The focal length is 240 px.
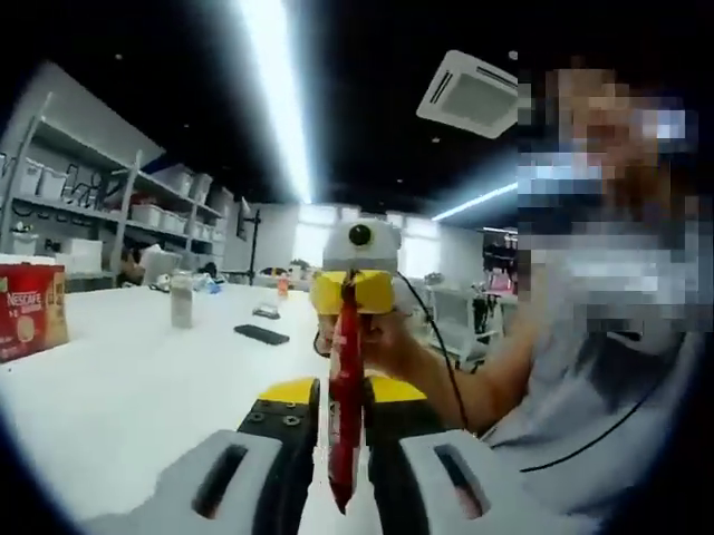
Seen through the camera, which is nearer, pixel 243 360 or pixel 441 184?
pixel 243 360

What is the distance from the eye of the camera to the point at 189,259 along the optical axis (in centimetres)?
215.1

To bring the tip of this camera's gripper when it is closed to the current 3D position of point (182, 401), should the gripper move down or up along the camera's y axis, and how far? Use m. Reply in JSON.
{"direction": "down", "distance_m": 0.146}

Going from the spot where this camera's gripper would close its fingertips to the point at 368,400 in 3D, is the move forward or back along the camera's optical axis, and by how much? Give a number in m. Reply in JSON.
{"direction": "back", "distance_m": 0.038}

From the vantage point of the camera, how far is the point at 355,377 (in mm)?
97

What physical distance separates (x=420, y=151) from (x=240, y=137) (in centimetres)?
241.6

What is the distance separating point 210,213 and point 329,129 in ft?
8.247

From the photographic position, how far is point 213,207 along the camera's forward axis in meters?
3.791

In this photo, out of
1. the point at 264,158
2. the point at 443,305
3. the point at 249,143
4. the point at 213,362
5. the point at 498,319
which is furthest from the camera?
the point at 264,158

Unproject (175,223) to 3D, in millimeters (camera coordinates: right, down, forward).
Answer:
(-2418, -651, 2563)

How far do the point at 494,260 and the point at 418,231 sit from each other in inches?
95.59

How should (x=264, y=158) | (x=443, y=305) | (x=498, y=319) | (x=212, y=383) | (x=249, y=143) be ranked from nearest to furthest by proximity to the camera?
1. (x=212, y=383)
2. (x=498, y=319)
3. (x=443, y=305)
4. (x=249, y=143)
5. (x=264, y=158)

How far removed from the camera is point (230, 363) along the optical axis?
423 mm

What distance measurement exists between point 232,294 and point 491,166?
10.813 feet

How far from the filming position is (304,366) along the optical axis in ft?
1.587

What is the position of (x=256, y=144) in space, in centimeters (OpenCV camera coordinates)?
(-133.3, -179.0, 280.6)

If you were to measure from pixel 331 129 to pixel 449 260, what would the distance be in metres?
3.590

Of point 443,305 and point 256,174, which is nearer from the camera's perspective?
point 443,305

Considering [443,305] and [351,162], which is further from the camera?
[351,162]

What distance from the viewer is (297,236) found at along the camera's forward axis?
4725 mm

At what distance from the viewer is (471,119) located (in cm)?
159.5

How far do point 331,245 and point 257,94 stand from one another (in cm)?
252.9

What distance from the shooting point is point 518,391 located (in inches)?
9.97

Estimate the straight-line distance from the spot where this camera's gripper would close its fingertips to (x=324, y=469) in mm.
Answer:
177

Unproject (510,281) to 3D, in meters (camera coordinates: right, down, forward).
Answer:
(1.874, 0.130, 2.280)

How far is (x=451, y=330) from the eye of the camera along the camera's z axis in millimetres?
1730

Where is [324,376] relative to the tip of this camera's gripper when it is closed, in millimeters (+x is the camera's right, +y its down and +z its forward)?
(-50, 165, 319)
